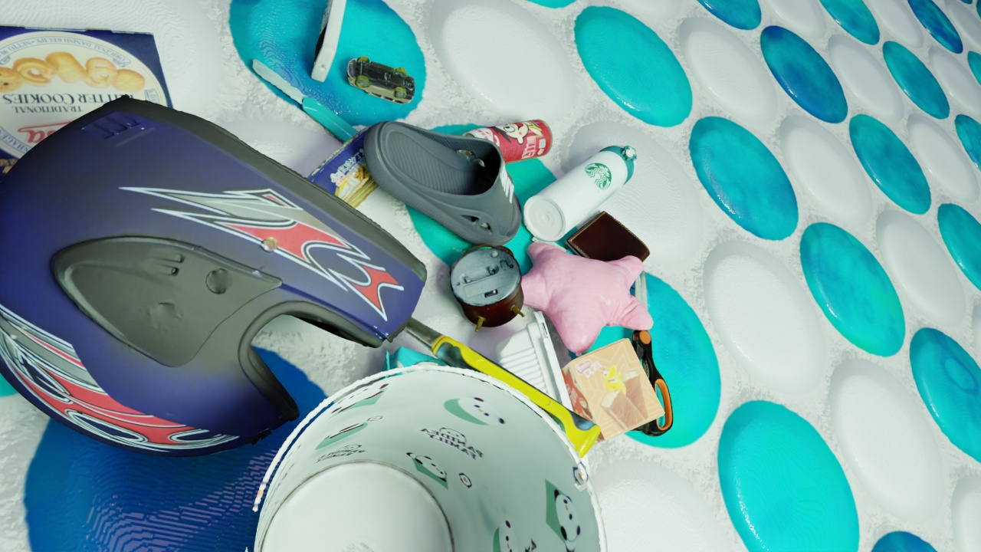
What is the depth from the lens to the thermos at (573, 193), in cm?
98.4
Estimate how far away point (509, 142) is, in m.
0.93
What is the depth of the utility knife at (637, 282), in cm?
96.2
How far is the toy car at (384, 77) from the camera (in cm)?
90.9
